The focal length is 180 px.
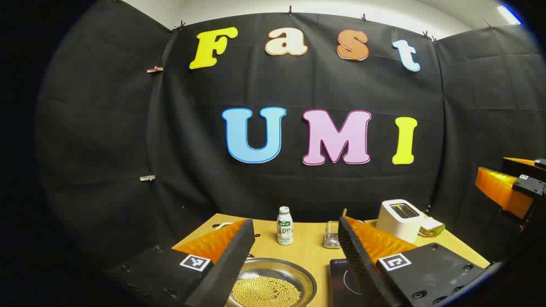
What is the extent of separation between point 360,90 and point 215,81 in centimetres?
78.0

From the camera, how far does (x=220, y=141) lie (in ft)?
2.93

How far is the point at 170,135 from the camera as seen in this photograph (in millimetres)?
911

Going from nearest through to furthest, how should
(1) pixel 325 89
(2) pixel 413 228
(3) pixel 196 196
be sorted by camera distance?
1. (2) pixel 413 228
2. (1) pixel 325 89
3. (3) pixel 196 196

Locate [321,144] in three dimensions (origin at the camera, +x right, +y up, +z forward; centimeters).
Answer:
(24.0, 4.9, 84.6)

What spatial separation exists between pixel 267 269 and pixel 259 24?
1.35m

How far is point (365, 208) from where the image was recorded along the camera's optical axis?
833 mm

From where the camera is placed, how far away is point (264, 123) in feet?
2.83

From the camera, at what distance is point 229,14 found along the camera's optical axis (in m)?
0.80

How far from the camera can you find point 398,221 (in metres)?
0.45

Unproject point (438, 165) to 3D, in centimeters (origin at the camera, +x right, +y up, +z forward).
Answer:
(102.6, -12.2, 74.6)

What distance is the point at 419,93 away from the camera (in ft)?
2.38

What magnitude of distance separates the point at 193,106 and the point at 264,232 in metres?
0.83

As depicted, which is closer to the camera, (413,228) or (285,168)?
(413,228)

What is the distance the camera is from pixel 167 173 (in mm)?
914

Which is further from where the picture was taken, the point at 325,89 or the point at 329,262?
the point at 325,89

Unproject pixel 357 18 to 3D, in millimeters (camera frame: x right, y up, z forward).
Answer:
(510, 976, 710)

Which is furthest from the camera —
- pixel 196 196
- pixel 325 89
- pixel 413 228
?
pixel 196 196

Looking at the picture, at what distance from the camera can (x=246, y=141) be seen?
0.88 metres

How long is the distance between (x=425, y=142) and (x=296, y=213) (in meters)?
0.89

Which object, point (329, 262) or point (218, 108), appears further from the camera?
point (218, 108)

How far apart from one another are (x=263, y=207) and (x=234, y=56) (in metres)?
0.96

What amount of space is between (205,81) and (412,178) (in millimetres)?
1339
